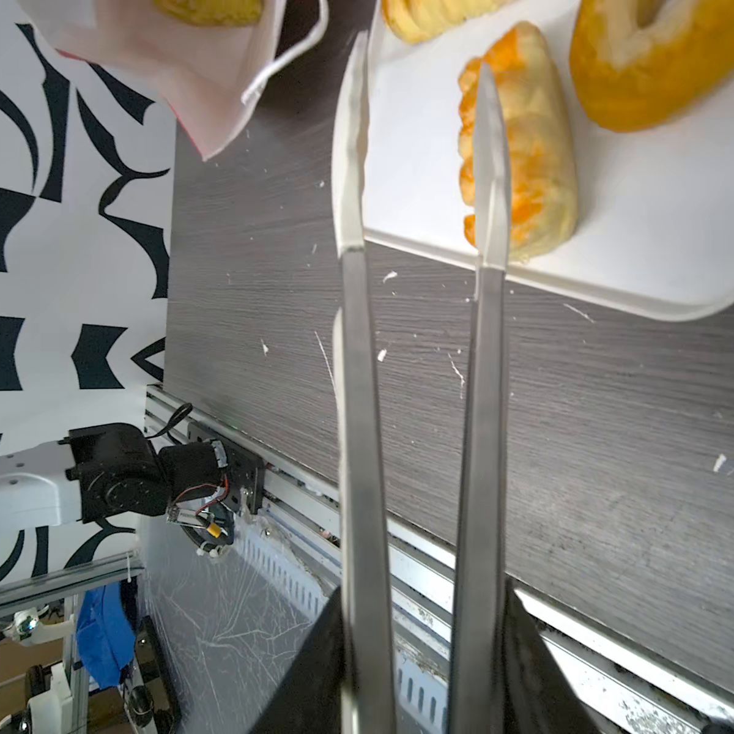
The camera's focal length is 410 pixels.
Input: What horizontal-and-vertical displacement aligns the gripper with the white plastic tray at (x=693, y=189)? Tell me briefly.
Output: Move 0.132 m to the right and 0.072 m up.
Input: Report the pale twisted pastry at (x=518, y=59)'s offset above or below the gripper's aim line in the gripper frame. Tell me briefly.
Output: Move 0.127 m up.
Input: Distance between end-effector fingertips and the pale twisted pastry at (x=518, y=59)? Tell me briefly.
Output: I'd put it at 0.238 m.
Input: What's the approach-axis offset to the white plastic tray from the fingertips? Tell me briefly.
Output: Looks like 0.149 m.
